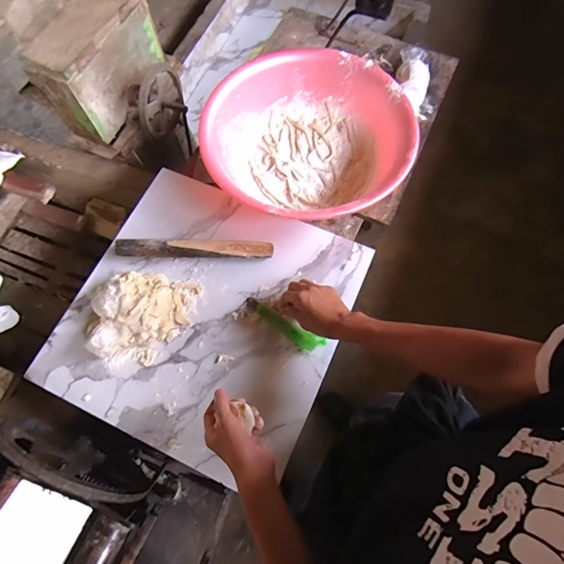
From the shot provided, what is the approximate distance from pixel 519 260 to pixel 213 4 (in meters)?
2.075

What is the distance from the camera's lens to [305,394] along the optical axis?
0.637 meters

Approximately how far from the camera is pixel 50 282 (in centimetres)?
112.9

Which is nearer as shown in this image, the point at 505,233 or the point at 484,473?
the point at 484,473

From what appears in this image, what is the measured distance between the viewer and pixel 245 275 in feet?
2.347

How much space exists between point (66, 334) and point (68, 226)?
596 millimetres

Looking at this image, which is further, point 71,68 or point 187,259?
point 71,68

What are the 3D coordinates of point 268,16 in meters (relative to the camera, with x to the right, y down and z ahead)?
(-0.087, -1.681, 2.315)

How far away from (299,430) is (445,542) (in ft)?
1.126

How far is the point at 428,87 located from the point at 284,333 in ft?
2.278

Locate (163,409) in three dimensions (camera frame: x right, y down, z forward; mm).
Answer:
(-205, 221, 631)

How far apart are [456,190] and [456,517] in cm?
172.2

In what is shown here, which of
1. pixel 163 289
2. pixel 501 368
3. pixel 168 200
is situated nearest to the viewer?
pixel 501 368

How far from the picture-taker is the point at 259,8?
2.256m

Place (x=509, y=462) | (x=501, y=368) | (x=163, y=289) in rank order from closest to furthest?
(x=509, y=462), (x=501, y=368), (x=163, y=289)

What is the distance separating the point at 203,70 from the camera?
6.396 ft

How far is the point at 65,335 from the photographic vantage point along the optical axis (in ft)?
2.235

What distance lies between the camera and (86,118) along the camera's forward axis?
0.948 m

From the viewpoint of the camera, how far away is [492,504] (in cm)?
27.9

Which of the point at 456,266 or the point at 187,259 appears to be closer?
the point at 187,259

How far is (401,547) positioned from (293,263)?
49.5 cm

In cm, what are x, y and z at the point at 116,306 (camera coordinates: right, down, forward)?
(-28.9, 4.3, 63.6)

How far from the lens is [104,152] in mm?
1033
